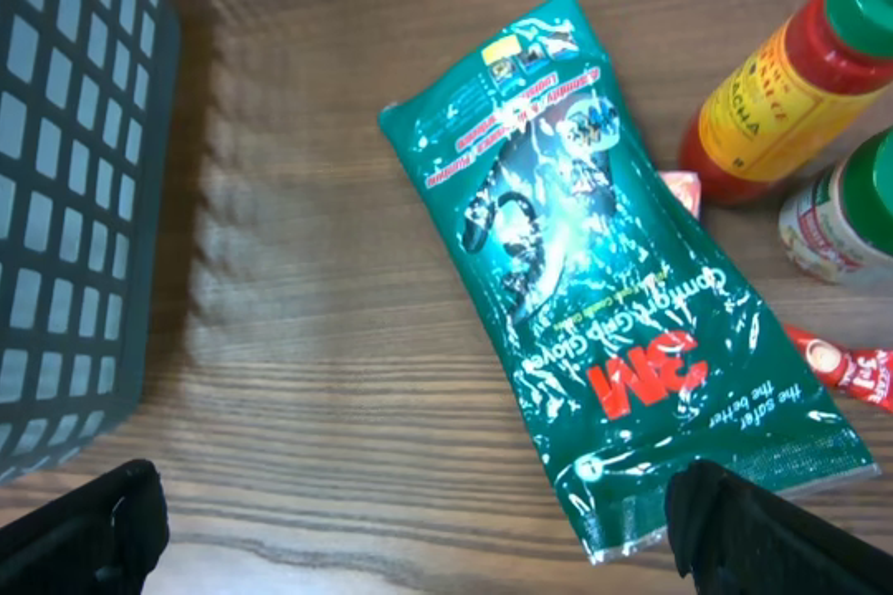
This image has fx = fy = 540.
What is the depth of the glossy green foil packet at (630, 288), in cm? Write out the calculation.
True size ≈ 12.8 cm
Edges: (504, 371), (709, 238)
Size in the image = √((709 − 504)² + (371 − 238)²) = 244 px
Depth = focal length × true size ÷ size in the image = 540 × 12.8 ÷ 244 = 28.3 cm
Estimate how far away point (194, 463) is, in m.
0.343
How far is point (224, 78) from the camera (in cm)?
38.4
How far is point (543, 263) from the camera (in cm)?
30.1
